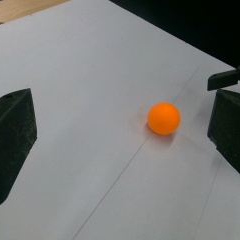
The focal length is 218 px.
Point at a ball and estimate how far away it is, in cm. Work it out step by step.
Pixel: (164, 118)
Edge pixels: (147, 118), (180, 118)
Apparent size = 180 - 147 = 33 px
True size ≈ 3.9 cm
Distance = focal length * true size / apparent size = 218 * 3.9 / 33 = 25.8 cm
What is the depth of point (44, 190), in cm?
20.4
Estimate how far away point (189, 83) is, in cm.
37.2
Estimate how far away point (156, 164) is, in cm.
25.2
